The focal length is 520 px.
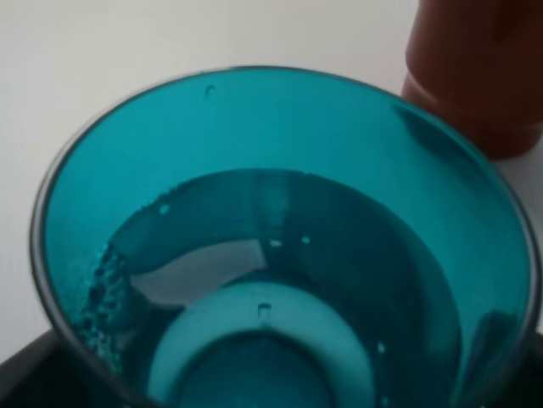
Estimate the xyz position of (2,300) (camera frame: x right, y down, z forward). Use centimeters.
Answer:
(-8.8, 3.1, 17.0)

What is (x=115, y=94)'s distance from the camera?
0.24 meters

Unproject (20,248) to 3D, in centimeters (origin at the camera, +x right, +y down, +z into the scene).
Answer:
(-8.9, 1.5, 18.4)

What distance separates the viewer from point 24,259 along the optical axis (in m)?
0.18

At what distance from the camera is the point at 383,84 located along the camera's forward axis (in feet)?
0.86

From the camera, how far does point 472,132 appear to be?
22.1 centimetres

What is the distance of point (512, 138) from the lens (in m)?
0.22

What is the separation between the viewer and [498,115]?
20.9 centimetres

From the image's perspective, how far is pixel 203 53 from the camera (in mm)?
271

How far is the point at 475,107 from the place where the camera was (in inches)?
8.30

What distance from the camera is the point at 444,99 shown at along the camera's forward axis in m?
0.22

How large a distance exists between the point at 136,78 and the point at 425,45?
135 millimetres

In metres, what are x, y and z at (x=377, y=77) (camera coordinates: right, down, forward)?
(0.054, -0.065, 0.267)
